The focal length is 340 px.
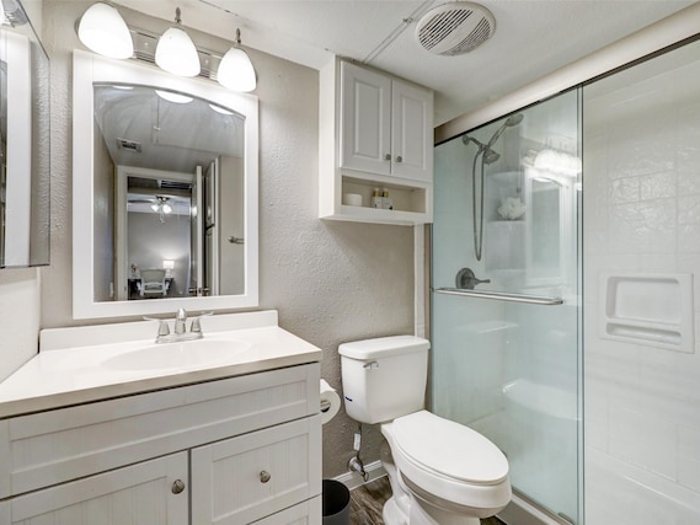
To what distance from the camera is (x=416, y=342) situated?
1.73 meters

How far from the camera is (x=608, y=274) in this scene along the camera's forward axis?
182 centimetres

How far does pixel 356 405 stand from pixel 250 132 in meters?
1.32

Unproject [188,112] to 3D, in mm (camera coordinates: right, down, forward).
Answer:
(-655, -610, 1381)

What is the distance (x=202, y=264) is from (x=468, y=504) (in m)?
1.30

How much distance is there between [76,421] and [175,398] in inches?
8.0

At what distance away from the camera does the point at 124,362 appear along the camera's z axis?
1113 mm

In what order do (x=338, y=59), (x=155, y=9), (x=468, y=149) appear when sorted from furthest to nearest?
(x=468, y=149)
(x=338, y=59)
(x=155, y=9)

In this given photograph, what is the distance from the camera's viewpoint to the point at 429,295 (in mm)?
2028

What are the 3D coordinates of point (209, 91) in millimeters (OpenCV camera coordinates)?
(-580, -707, 1405)

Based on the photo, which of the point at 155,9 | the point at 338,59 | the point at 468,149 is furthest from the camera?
the point at 468,149

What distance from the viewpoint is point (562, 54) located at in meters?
1.52

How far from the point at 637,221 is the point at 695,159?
1.11 feet

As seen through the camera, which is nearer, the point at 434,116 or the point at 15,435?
the point at 15,435

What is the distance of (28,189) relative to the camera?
905 mm

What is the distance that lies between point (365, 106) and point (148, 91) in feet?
2.97

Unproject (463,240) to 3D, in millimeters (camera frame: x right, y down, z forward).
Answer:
(631, -123, 1894)

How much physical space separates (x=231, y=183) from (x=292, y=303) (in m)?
0.59

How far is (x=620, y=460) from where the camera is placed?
1761 mm

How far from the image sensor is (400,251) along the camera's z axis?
76.0 inches

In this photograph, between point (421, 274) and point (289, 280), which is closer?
point (289, 280)

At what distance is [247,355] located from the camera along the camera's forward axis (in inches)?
41.3
